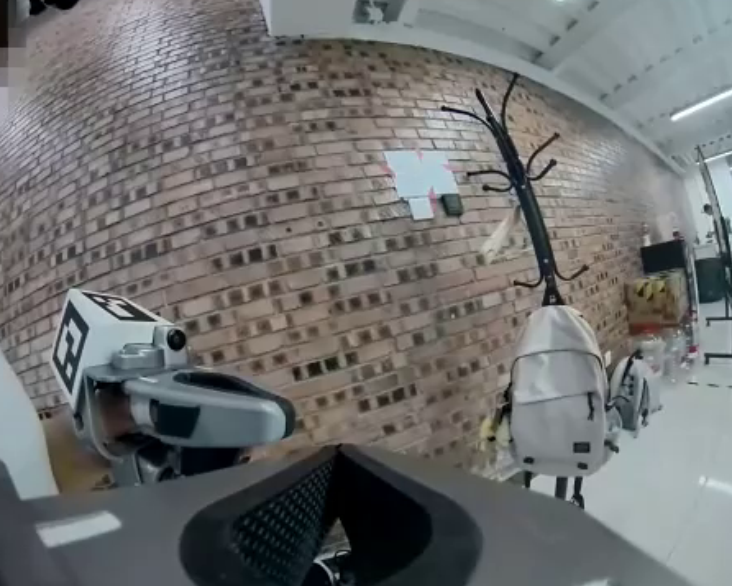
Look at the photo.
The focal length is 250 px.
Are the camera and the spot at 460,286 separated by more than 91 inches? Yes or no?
no
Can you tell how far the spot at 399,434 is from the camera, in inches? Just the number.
33.7
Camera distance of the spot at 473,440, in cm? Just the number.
94.0
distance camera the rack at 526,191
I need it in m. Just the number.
0.726
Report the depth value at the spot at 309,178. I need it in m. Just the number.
0.887
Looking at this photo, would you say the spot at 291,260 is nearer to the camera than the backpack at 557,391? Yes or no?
no
